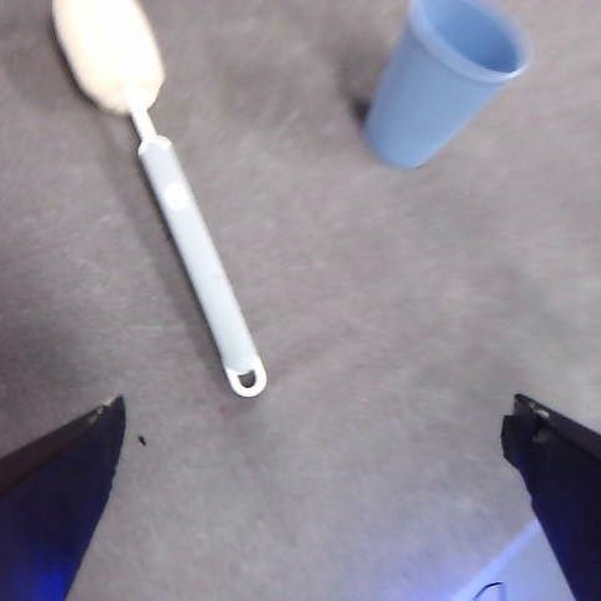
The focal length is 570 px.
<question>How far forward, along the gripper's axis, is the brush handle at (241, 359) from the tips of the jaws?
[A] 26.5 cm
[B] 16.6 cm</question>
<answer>B</answer>
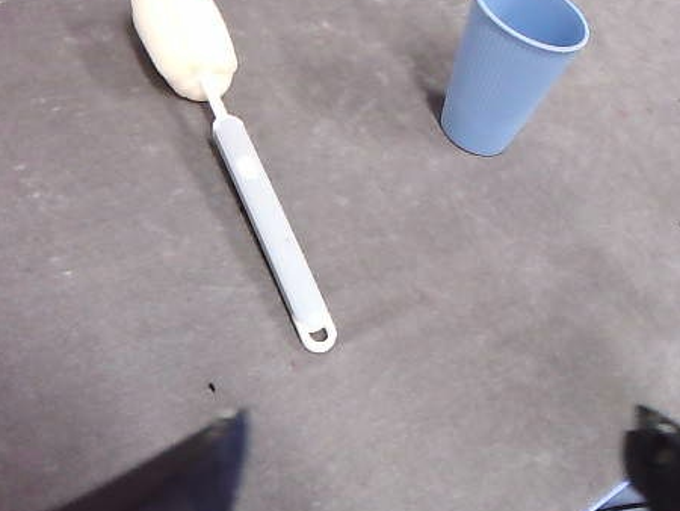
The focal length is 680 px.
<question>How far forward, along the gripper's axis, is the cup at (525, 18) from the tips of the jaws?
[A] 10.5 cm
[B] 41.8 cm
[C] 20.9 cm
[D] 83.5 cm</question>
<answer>B</answer>
